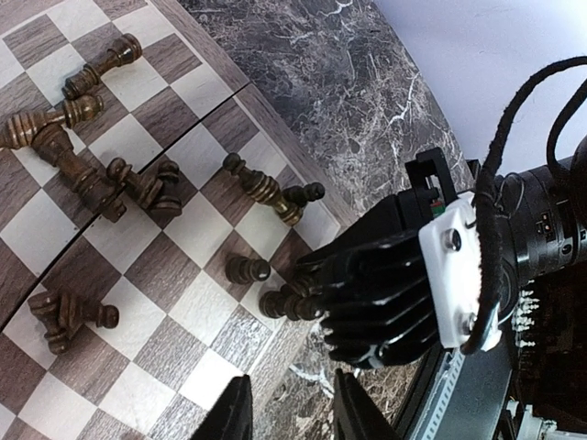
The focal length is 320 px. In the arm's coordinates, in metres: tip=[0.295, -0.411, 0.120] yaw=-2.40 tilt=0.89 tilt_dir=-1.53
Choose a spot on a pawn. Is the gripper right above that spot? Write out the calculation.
Pawn: pixel (243, 270)
Where the gripper would land: (199, 350)
Gap right in the picture ≈ 0.017 m
Gap up in the picture ≈ 0.043 m
Picture right, in the arm's axes = (cos(yaw), sin(yaw)) = (cos(-2.40), sin(-2.40)) = (-0.737, -0.675)
Picture up, in the arm's axes = (-sin(yaw), cos(yaw)) = (0.675, -0.737)
Move = gap right · picture right + gap up · picture up = 0.017 · (-0.737, -0.675) + 0.043 · (0.675, -0.737) = (0.016, -0.043) m
Goal = tip + move = (0.295, -0.411) + (0.016, -0.043) = (0.311, -0.454) m
Distance to move = √(0.016² + (-0.043)²) = 0.046 m
Lined up (within 0.02 m)? 0.046 ≥ 0.02, so no
